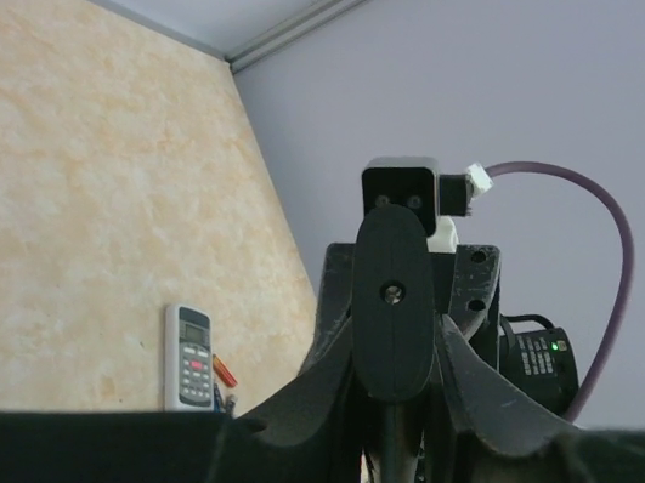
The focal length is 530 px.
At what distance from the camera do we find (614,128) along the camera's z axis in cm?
72.1

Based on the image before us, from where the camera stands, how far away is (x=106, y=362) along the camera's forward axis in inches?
19.28

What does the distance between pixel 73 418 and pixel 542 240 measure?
2.680 feet

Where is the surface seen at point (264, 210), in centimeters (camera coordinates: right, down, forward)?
(-8.5, -4.7, 82.8)

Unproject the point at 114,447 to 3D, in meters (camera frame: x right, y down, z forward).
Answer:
(-0.013, 0.013, 0.035)

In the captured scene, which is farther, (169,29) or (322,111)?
(322,111)

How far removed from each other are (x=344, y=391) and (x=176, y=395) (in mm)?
461

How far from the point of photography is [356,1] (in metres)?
0.864

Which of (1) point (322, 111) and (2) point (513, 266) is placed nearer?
(2) point (513, 266)

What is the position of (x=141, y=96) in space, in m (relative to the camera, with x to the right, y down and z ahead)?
(-0.214, -0.175, 0.677)

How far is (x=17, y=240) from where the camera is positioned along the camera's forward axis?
466 mm

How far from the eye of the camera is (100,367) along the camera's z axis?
0.482 meters

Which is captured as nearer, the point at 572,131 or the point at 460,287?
the point at 460,287

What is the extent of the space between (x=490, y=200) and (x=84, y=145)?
55.3 centimetres

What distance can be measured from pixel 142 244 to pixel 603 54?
67.4 cm

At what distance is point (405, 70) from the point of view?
2.788ft

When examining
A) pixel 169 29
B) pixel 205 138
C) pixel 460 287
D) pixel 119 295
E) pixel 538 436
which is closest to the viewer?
pixel 538 436

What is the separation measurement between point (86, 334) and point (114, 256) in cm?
8.9

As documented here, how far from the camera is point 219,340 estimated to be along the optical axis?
626 mm

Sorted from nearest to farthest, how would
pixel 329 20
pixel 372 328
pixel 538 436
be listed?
pixel 538 436 < pixel 372 328 < pixel 329 20

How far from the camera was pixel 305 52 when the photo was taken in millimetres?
921

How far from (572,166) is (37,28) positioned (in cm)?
68.8

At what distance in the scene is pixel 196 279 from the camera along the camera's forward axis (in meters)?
0.634
